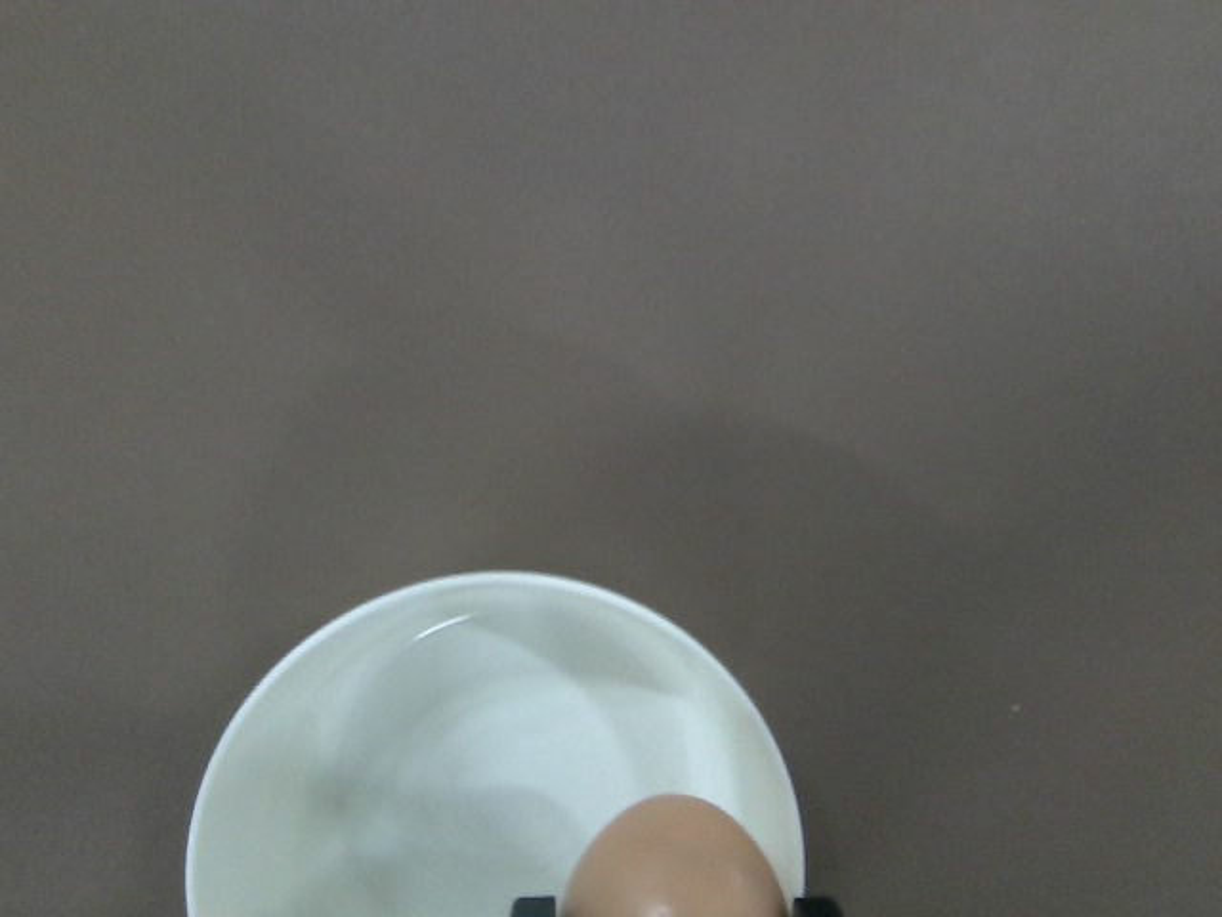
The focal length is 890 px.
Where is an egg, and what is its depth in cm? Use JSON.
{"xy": [673, 858], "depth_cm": 14.6}
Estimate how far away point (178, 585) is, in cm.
20.9
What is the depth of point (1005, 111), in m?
0.21
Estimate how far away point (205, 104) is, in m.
0.20
